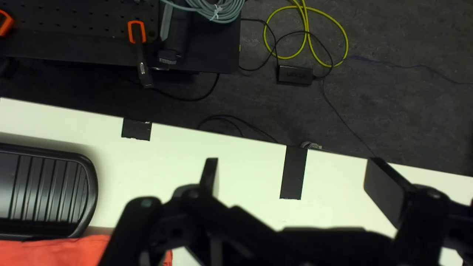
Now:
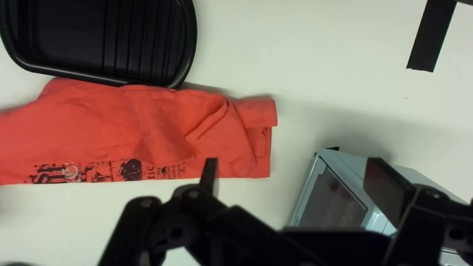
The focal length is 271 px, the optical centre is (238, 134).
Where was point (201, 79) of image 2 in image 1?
[105, 222]
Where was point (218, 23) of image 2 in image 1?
[120, 174]
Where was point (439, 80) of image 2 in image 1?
[308, 205]
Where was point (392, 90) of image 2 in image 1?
[272, 216]
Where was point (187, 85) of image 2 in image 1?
[91, 229]
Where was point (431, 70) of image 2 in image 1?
[299, 198]
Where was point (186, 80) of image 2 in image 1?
[90, 225]
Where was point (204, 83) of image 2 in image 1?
[108, 225]
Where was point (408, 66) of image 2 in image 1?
[280, 197]
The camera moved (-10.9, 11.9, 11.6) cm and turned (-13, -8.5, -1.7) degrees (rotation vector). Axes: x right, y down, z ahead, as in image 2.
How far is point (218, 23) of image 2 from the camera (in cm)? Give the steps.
In image 1: (120, 174)
Lens distortion: small
Without the rotation = (120, 174) rotated by (13, 8.5, 1.7) degrees = (166, 109)
Shift in y = 109 − 23 = 86 px
Pixels from centre = 109 − 134 = -25 px
Depth = (focal length × move down − pixels from centre × move ahead) / shift = (271 × 11.9 − (-25) × 11.6) / 86 = (3224.9 − (-290)) / 86 = 3514.9 / 86 = 40.9 cm
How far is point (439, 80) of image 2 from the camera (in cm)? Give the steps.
In image 1: (308, 205)
Lens distortion: small
Without the rotation = (308, 205) rotated by (13, 8.5, 1.7) degrees = (348, 146)
Shift in x = 348 − 439 = -91 px
Pixels from centre = 348 − 238 = 110 px
Depth = (focal length × move right − pixels from centre × move ahead) / shift = (271 × (-10.9) − 110 × 11.6) / (-91) = (-2953.9 − 1276) / (-91) = -4229.9 / (-91) = 46.5 cm
